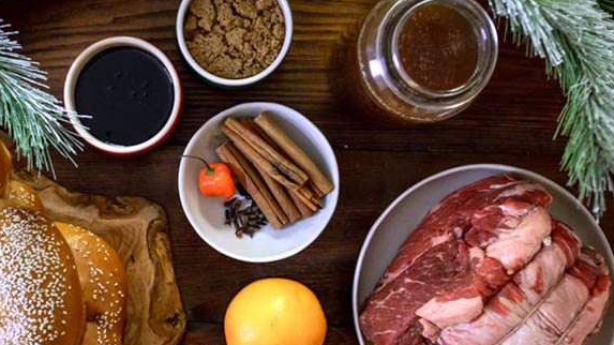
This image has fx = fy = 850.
Q1. Can you tell how far the white bowl of brown sugar located at (234, 27) is from the camera? No need to be exact.
A1. 64 cm

Q2. If you measured straight from the marbled raw meat located at (490, 300) to the white bowl of brown sugar located at (234, 27) with a ruler, what would you get? No need to be exact.
A2. 28 cm

